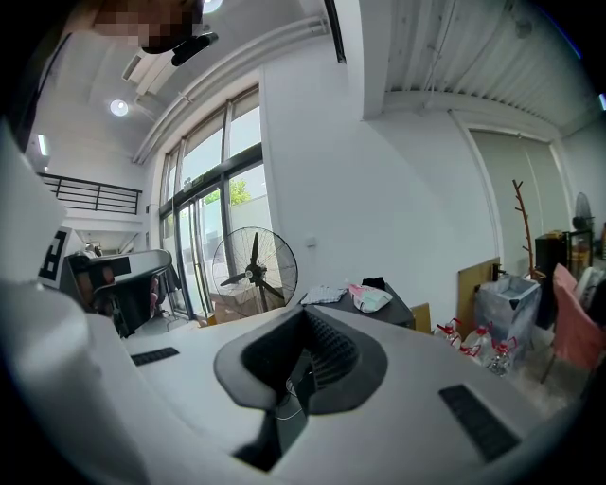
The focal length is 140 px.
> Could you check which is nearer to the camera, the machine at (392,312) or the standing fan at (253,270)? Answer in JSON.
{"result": "machine"}
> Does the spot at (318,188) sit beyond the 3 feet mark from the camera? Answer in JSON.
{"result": true}
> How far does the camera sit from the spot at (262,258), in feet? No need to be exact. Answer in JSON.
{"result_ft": 4}
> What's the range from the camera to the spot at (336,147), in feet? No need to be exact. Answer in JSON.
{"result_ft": 4}
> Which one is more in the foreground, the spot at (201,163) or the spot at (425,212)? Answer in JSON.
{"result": "spot at (425,212)"}
